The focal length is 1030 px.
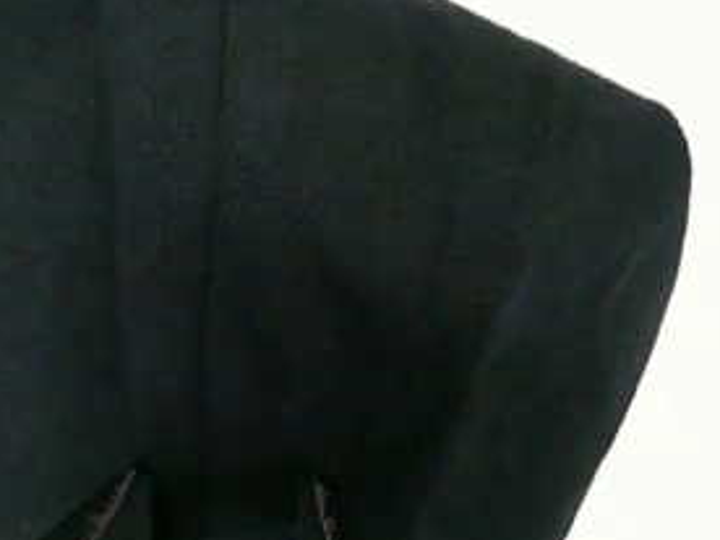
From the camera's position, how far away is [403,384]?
132 millimetres

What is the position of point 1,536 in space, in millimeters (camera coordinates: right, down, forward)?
(-51, 38, 138)

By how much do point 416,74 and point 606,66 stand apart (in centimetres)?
3.1

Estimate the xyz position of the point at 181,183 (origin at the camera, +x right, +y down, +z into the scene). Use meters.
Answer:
(-0.021, -0.010, 0.121)

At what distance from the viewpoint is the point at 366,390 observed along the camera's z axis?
0.13 metres

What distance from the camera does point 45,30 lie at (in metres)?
0.12

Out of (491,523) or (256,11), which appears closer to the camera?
(256,11)

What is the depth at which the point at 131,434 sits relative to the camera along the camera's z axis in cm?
13.3

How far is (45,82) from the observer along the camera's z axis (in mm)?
123

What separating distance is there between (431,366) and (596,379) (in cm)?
2.1

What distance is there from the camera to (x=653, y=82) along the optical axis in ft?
0.46

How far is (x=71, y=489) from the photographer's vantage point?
0.14m

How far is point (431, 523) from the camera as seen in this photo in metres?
0.14

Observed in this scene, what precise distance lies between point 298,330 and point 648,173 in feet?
0.15

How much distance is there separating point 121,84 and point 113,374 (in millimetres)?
37

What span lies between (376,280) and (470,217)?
0.01 metres

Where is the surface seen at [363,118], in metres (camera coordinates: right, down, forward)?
(0.000, -0.017, 0.122)

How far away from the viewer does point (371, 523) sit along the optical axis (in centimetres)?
13.8
